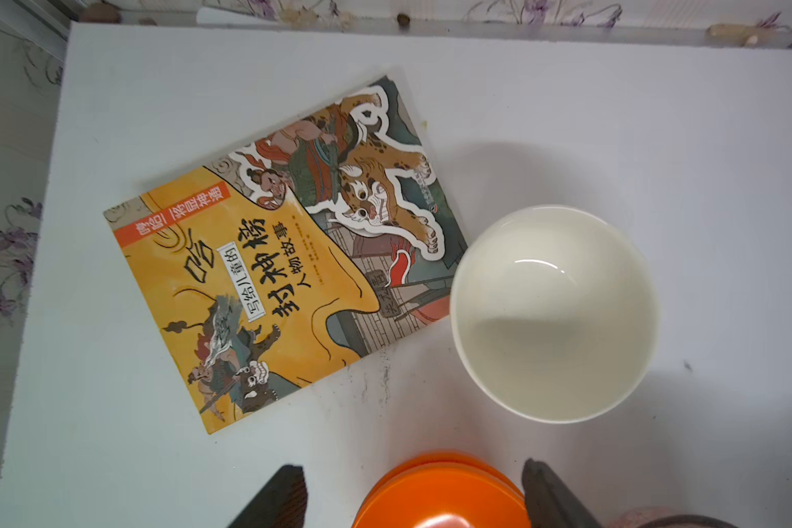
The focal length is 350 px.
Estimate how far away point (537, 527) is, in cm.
8.8
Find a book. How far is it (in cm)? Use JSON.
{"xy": [275, 258], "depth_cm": 25.7}
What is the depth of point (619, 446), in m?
0.242
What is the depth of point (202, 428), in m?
0.261
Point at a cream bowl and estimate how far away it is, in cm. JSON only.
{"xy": [555, 314], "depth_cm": 25.3}
